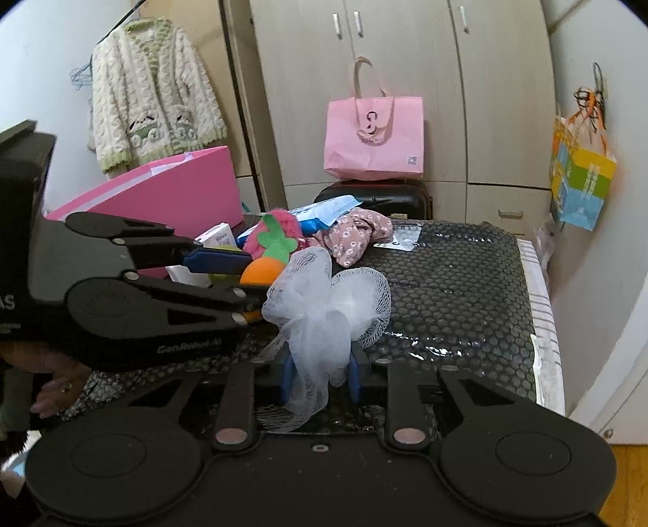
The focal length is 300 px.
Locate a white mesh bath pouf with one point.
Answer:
(324, 308)

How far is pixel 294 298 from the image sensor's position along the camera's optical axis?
144mm

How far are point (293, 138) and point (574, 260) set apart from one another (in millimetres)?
1069

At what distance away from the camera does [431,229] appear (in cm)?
30.3

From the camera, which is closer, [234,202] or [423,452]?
[423,452]

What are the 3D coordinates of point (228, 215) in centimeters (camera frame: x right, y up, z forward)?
(-12.2, 8.9, 39.2)

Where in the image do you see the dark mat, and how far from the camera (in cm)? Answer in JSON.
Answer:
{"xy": [457, 283], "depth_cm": 22.6}

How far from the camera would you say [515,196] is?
2.929 feet

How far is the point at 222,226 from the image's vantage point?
0.969ft

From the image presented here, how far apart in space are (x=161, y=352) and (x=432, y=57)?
3.520ft

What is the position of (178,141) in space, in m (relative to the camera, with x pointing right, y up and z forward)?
(-0.553, 0.551, 1.010)

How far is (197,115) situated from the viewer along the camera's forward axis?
1.047 metres

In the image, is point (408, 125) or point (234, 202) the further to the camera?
point (408, 125)

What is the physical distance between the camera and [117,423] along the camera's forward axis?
52 millimetres

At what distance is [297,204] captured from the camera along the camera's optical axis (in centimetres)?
120.6

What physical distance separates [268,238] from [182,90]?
3.827 feet

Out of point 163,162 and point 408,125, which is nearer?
point 163,162

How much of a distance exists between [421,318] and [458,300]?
0.121 feet

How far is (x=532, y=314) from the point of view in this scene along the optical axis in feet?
0.612
